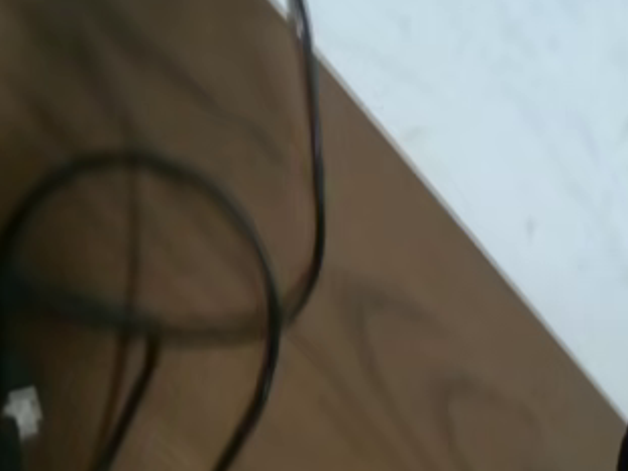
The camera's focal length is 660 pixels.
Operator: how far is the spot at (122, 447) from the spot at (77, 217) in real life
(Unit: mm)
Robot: I'd say 95 mm.
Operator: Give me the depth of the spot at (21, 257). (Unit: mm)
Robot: It's about 254 mm away.
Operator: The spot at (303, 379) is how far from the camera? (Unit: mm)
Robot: Around 331 mm.
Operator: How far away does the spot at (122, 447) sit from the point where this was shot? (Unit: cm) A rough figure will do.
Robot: The spot at (122, 447) sits about 27 cm away.
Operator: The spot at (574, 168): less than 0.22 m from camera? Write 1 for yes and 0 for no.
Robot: 0
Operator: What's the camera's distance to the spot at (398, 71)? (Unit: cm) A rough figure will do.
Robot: 36 cm, roughly.
